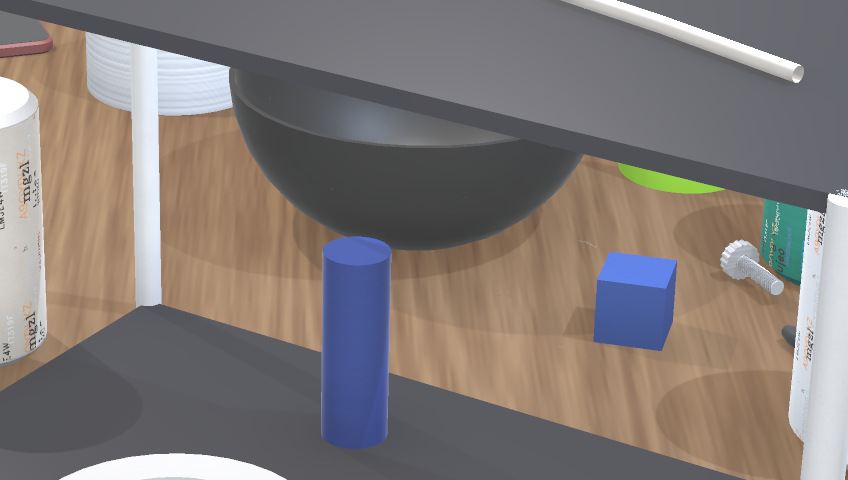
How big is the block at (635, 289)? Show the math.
True span ≈ 4.3 cm
Opposite edges: (629, 346), (640, 256)
Span in pixels = √((640 − 629)² + (346 − 256)²) = 91 px
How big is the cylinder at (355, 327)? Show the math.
True span ≈ 9.1 cm
Opposite edges: (354, 448), (357, 237)
Span in pixels = √((357 − 354)² + (448 − 237)²) = 211 px
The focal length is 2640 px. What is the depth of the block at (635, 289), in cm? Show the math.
Distance from the camera = focal length × true span ÷ span in pixels = 2640 × 4.3 ÷ 91 = 124.7 cm
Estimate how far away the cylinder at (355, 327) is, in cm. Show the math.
Distance from the camera = focal length × true span ÷ span in pixels = 2640 × 9.1 ÷ 211 = 113.9 cm
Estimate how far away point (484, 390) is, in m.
1.20
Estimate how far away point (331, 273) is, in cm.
110.2
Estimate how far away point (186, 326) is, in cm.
123.4
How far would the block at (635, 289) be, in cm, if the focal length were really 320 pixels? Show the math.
Distance from the camera = focal length × true span ÷ span in pixels = 320 × 4.3 ÷ 91 = 15.1 cm
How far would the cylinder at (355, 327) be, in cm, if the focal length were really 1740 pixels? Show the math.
Distance from the camera = focal length × true span ÷ span in pixels = 1740 × 9.1 ÷ 211 = 75.0 cm
